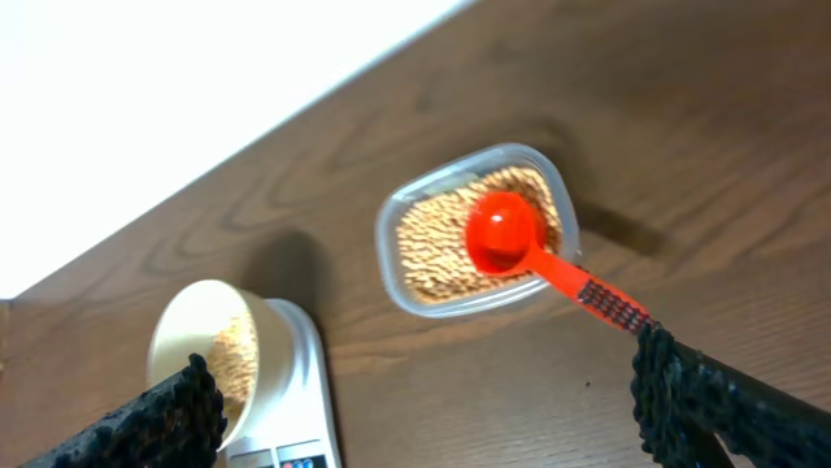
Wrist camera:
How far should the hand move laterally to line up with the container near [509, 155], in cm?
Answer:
7.5 centimetres to the right.
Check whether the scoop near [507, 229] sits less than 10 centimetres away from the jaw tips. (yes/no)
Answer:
No.
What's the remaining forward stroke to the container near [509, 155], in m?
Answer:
0.252 metres.
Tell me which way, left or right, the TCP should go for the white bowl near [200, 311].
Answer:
Left.
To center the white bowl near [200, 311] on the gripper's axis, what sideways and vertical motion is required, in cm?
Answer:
23.6 centimetres to the left and 20.2 centimetres down.
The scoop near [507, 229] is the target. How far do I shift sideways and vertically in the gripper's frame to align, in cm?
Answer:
7.3 centimetres to the right and 6.5 centimetres down.
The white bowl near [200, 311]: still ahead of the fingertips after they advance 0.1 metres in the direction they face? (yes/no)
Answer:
Yes.
